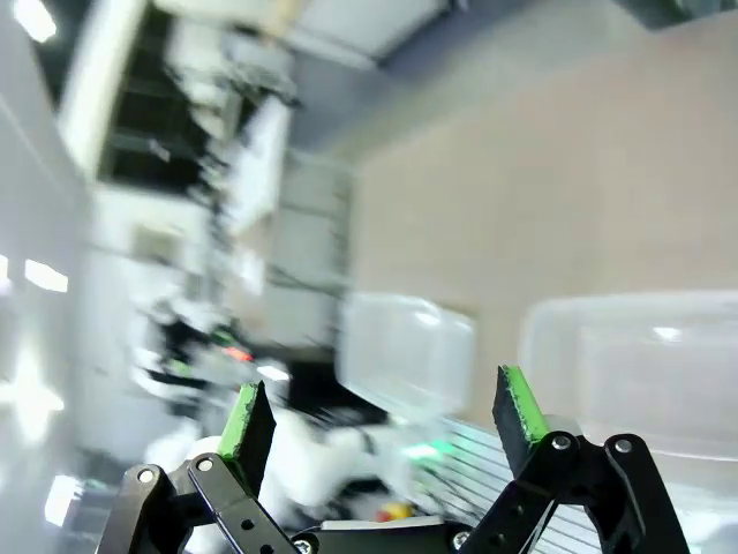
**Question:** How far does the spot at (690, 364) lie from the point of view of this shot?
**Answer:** Approximately 39 cm.

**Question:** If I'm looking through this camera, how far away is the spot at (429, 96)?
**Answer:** About 220 cm.

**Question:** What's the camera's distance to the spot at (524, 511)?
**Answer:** Somewhere near 8 cm.

